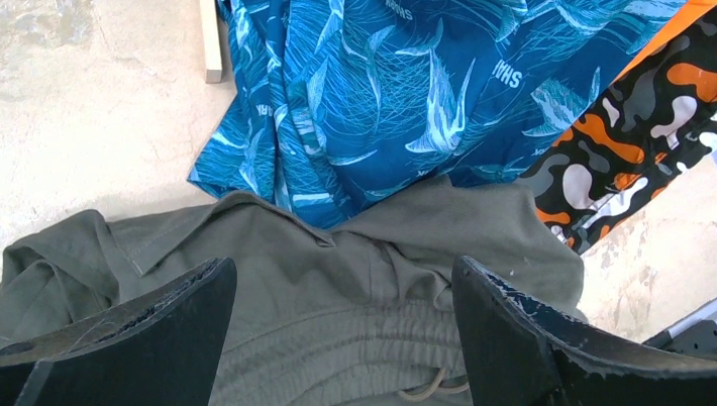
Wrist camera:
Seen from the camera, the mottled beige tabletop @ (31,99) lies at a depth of 31.1cm.
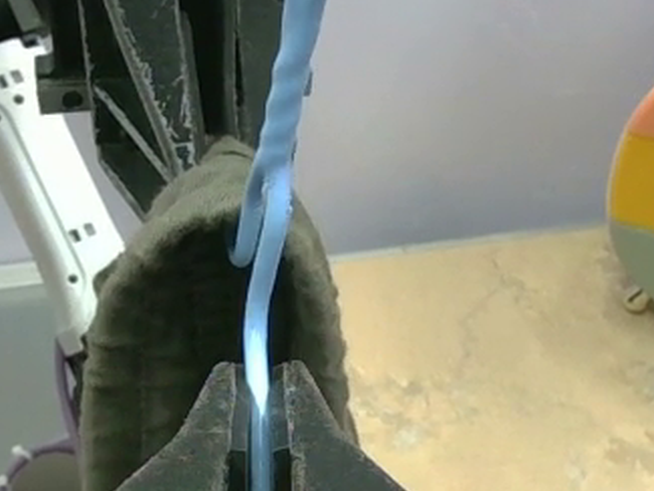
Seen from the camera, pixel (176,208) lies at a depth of 16.2cm.
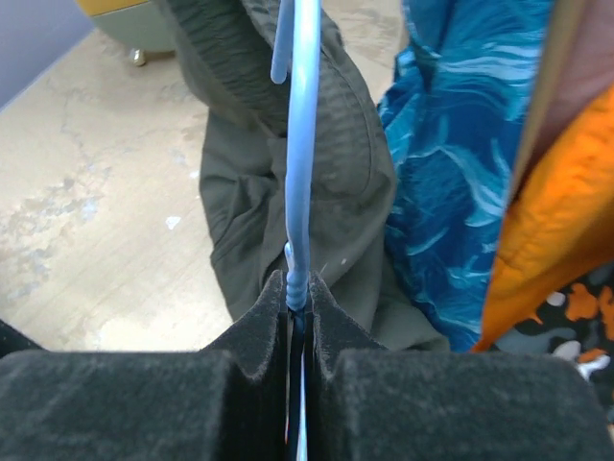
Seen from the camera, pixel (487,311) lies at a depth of 36.4cm.
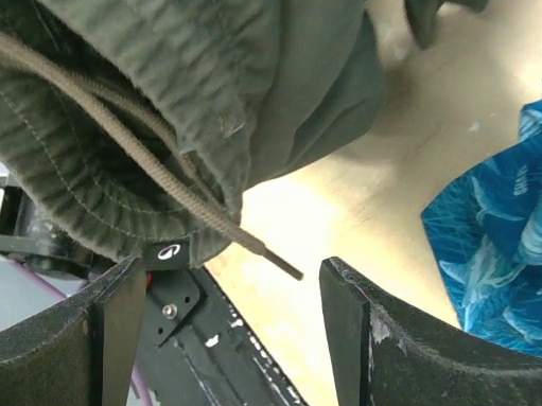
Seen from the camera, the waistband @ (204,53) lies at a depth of 13.0cm.
